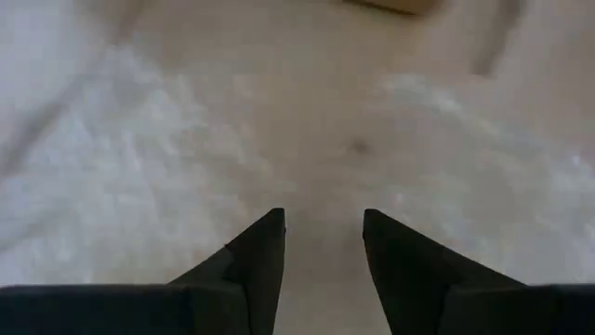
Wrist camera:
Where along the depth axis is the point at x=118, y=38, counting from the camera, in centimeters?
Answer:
around 15.6 centimetres
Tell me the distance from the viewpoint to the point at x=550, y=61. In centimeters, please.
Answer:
around 14.3 centimetres
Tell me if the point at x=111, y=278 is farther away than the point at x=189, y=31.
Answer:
nope
